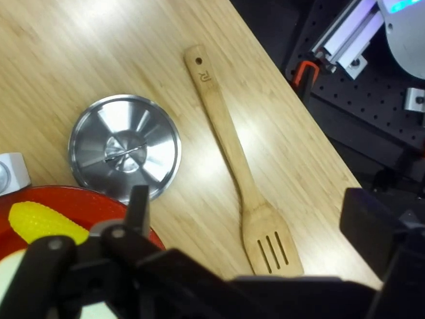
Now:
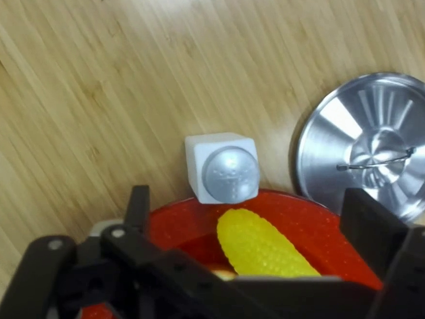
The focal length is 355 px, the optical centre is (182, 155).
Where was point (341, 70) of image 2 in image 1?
[88, 99]
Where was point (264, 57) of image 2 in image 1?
[31, 99]
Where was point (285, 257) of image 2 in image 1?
[55, 227]
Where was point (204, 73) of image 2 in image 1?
out of view
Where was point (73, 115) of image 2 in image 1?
out of view
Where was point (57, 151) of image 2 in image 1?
out of view
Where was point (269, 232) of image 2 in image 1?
[44, 213]
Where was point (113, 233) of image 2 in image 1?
on the gripper
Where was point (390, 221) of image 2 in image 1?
on the gripper
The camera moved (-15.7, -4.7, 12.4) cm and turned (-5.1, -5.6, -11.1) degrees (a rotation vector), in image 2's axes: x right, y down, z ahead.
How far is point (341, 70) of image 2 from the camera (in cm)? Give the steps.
Match in image 1: (88, 99)
Lens distortion: small
Without the rotation = (88, 99) rotated by (5.1, 5.6, 11.1) degrees = (138, 54)
Shift in x = 138 − 341 = -203 px
Pixels from centre = 138 − 182 = -44 px
Depth = (focal length × move right − pixels from centre × move ahead) / shift = (355 × (-15.7) − (-44) × 12.4) / (-203) = (-5573.5 − (-545.6)) / (-203) = -5027.9 / (-203) = 24.8 cm
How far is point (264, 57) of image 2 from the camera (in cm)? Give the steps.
Match in image 1: (31, 99)
Lens distortion: small
Without the rotation = (31, 99) rotated by (5.1, 5.6, 11.1) degrees = (84, 44)
Shift in x = 84 − 264 = -180 px
Pixels from centre = 84 − 182 = -98 px
Depth = (focal length × move right − pixels from centre × move ahead) / shift = (355 × (-15.7) − (-98) × 12.4) / (-180) = (-5573.5 − (-1215.2)) / (-180) = -4358.3 / (-180) = 24.2 cm
